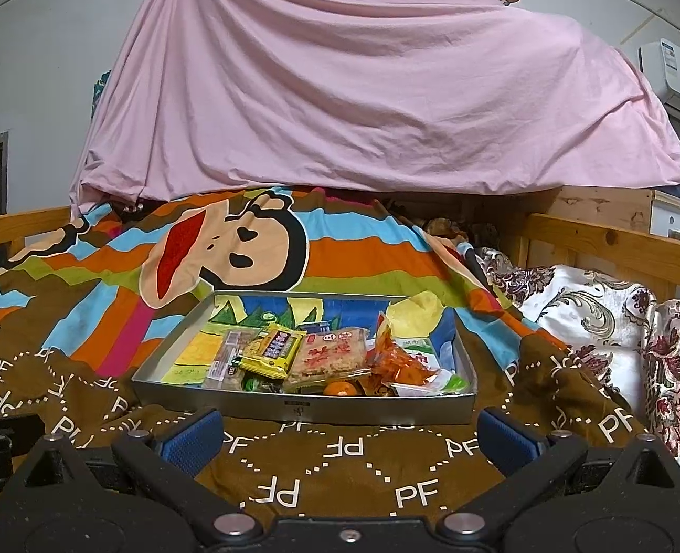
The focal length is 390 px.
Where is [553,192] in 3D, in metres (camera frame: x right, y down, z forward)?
(0.450, -0.188, 0.735)

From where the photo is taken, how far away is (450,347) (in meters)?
0.45

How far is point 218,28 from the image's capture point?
3.071ft

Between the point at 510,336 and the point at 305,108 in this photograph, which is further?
the point at 305,108

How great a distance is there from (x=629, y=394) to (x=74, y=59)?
1.75m

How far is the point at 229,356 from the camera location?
414 millimetres

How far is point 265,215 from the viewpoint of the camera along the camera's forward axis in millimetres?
771

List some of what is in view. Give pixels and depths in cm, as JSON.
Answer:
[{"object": "tray", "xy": [304, 409], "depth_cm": 34.7}, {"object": "floral cushions", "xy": [660, 352], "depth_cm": 25.8}]

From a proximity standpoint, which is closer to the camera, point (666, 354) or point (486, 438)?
point (486, 438)

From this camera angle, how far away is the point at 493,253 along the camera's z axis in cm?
78.9

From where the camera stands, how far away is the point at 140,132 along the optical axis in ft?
3.04

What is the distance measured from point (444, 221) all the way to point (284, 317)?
432 mm

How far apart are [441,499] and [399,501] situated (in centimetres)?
3.0

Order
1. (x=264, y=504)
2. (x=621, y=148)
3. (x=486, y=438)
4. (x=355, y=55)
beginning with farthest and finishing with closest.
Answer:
(x=355, y=55), (x=621, y=148), (x=264, y=504), (x=486, y=438)

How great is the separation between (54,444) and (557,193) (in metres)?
0.87

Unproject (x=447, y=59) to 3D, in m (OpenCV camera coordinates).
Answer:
(0.234, -0.492, 0.760)

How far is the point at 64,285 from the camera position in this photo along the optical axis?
50.6cm

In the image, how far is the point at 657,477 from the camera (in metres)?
0.06
